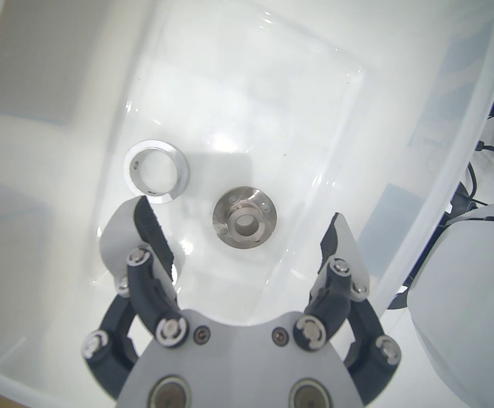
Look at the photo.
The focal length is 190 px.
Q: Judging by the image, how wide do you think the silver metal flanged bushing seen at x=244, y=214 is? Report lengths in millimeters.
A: I'd put it at 55 millimeters.
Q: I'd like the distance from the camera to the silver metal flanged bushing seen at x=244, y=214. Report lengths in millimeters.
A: That's 149 millimeters.
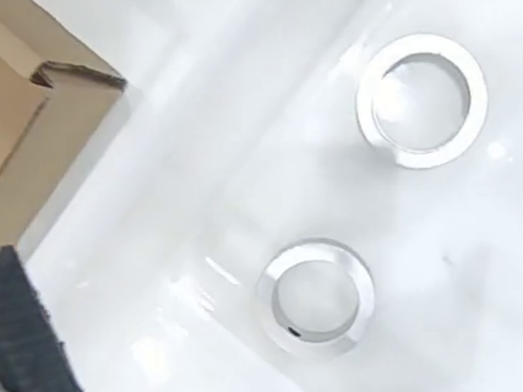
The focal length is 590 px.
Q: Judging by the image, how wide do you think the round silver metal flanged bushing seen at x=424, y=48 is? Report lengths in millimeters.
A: I'd put it at 52 millimeters.
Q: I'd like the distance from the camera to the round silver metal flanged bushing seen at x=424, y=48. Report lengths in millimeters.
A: That's 229 millimeters.
